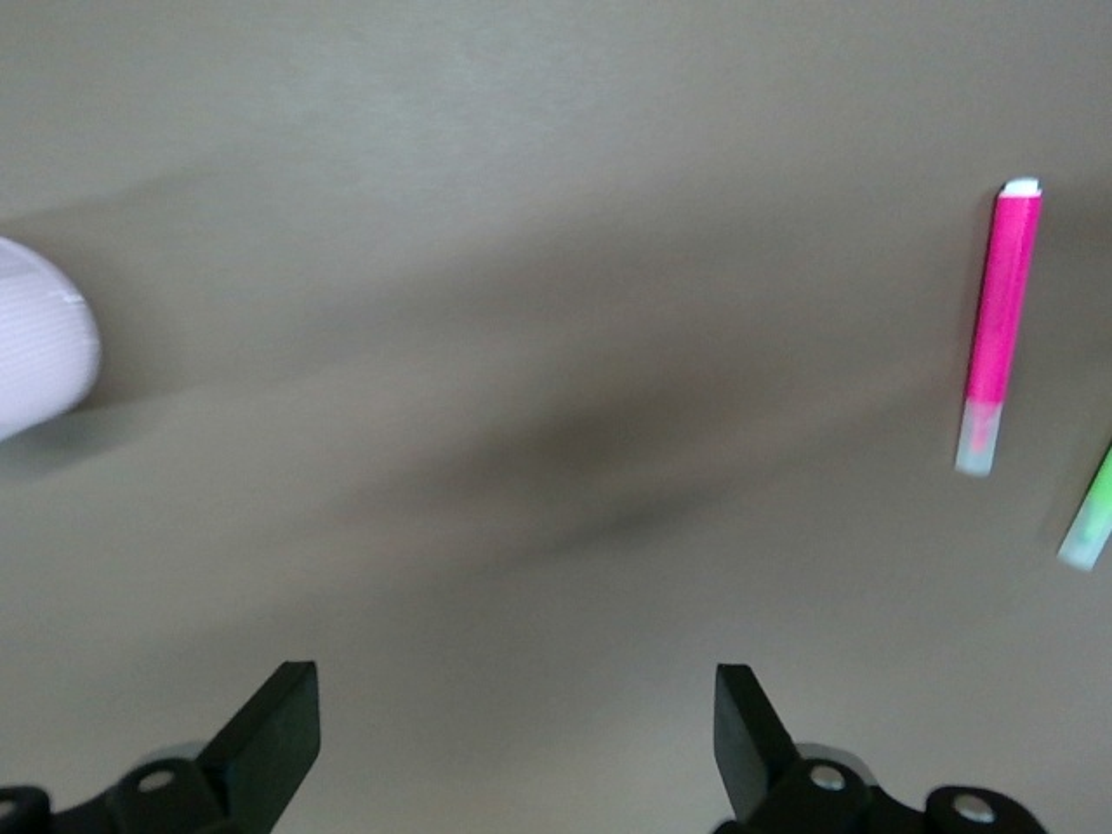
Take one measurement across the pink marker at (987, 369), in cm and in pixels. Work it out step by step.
Real size ≈ 13.1 cm
Endpoints: (969, 473), (1022, 180)
Apparent size = √((1022 - 969)² + (473 - 180)²) = 298 px
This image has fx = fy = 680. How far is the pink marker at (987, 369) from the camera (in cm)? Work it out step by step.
Distance from the camera = focal length · real size / apparent size = 680 · 13.1 / 298 = 29.9 cm
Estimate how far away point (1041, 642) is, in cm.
36.4
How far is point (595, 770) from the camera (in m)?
0.377
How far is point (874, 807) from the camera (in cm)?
10.0
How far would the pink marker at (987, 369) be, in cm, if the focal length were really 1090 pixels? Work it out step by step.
Distance from the camera = focal length · real size / apparent size = 1090 · 13.1 / 298 = 47.9 cm
